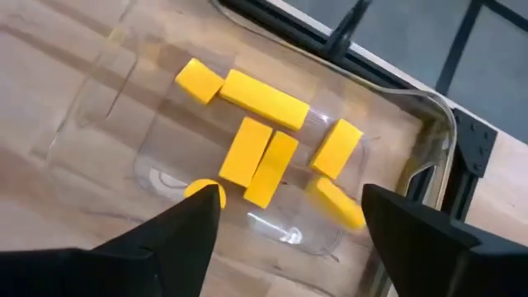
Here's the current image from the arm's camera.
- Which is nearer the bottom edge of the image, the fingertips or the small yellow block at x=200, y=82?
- The fingertips.
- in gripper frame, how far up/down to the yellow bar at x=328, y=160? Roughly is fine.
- 5 centimeters down.
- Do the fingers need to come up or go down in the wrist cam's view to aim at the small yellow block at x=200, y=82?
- Up.
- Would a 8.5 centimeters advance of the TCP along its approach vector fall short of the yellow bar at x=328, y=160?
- Yes.
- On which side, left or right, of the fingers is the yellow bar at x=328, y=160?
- Right.
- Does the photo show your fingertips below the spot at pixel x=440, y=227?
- No.
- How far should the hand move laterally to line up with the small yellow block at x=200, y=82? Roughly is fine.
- 8 centimeters left.
